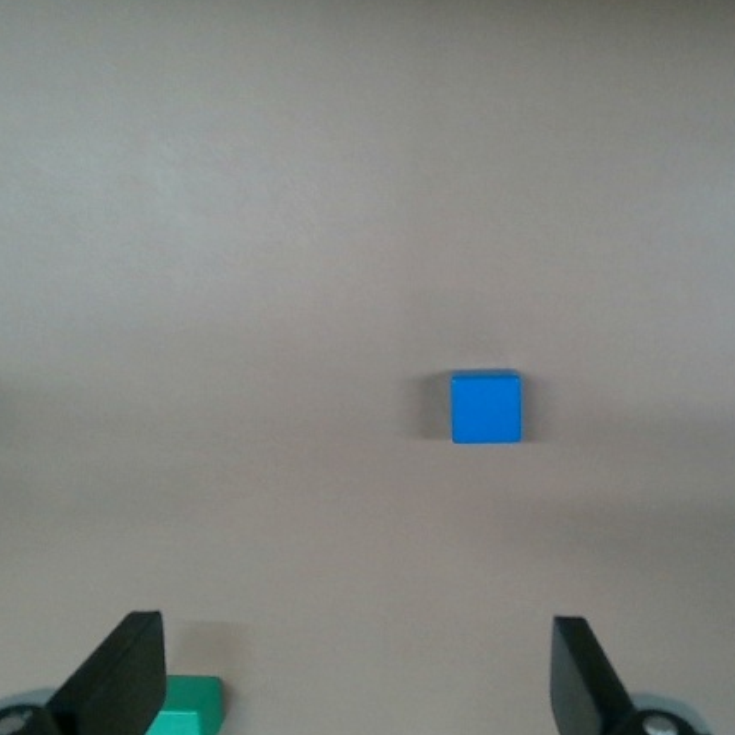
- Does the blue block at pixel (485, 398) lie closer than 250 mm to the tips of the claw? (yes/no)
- No.
